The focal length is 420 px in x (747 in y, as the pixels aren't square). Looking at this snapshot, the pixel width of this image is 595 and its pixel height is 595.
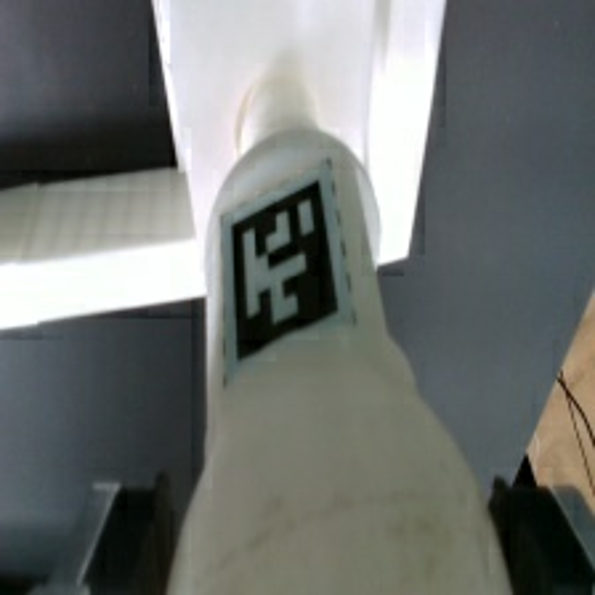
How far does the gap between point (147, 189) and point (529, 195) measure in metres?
0.204

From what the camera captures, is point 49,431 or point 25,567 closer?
point 49,431

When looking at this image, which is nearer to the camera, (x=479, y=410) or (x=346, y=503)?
(x=346, y=503)

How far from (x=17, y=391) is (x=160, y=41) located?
0.164 m

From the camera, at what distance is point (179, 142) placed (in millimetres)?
187

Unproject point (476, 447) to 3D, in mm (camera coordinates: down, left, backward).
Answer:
(71, -143, -344)

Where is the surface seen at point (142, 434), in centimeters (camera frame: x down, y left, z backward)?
(5.4, 10.7, -28.3)

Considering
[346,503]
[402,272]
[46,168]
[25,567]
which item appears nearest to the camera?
[346,503]

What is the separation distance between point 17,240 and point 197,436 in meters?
0.140

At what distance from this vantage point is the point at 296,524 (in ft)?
0.203

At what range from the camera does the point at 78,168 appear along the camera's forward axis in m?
0.195

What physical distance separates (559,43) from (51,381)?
292 millimetres

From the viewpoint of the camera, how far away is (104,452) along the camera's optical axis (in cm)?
28.5

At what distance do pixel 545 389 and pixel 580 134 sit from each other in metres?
0.138

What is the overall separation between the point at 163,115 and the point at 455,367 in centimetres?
21.4

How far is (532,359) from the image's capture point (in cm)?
30.4

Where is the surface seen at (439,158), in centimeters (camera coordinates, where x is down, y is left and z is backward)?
(-3.9, -7.1, -21.8)

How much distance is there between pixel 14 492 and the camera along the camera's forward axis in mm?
291

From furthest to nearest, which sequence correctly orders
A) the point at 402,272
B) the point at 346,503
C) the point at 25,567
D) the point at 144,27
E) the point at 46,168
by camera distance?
the point at 25,567, the point at 402,272, the point at 46,168, the point at 144,27, the point at 346,503

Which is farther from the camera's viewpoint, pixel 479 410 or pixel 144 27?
pixel 479 410

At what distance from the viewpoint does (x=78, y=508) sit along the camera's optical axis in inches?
12.13

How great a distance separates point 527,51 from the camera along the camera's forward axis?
0.199 m

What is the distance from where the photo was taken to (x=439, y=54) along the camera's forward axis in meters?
0.193
